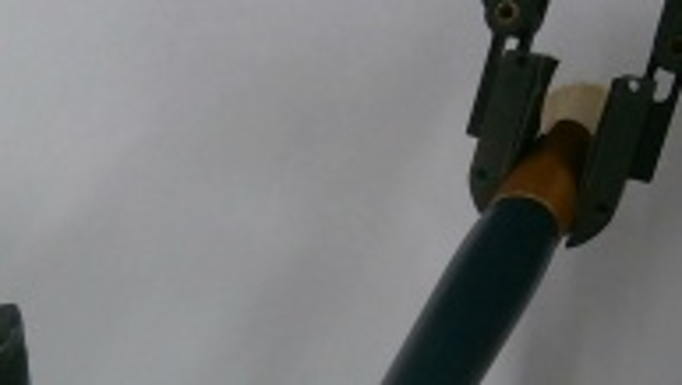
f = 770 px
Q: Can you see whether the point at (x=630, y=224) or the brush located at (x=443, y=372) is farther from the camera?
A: the point at (x=630, y=224)
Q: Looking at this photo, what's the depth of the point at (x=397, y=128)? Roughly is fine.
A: 33 centimeters
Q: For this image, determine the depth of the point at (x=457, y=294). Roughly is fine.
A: 13 centimeters
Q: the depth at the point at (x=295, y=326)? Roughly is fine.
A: 25 centimeters
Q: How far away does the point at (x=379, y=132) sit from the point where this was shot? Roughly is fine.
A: 32 centimeters
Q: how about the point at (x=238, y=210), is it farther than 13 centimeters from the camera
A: yep
